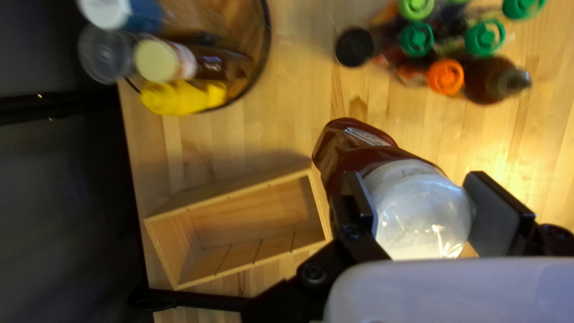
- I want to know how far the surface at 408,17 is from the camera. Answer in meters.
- Approx. 0.309 meters
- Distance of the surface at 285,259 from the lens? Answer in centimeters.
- Approx. 58.8 centimeters
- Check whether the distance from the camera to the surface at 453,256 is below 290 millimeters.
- Yes
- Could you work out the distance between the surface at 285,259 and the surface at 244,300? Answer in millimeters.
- Approx. 124 millimeters
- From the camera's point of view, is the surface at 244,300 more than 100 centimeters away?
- No
